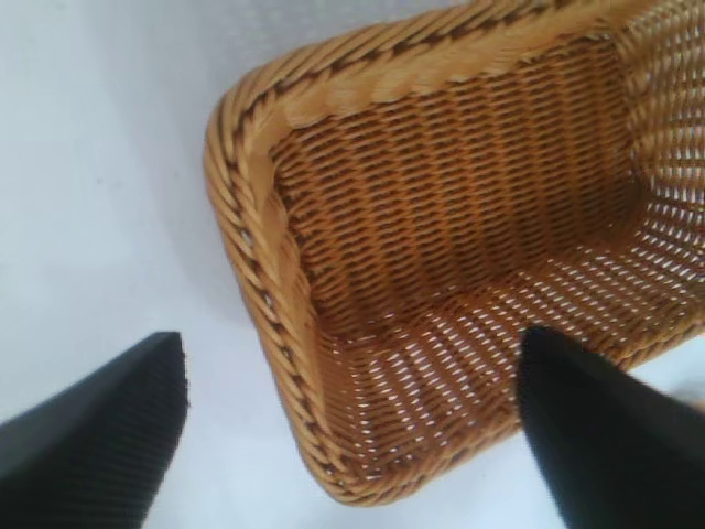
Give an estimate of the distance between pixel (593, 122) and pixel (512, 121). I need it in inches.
2.2 inches
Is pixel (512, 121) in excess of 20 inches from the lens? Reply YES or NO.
NO
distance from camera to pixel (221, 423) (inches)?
12.5 inches
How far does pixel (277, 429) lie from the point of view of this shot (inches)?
13.1 inches
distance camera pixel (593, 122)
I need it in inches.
13.5 inches
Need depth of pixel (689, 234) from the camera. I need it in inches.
13.4 inches
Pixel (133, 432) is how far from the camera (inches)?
3.9 inches
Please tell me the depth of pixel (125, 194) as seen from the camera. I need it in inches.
10.5 inches
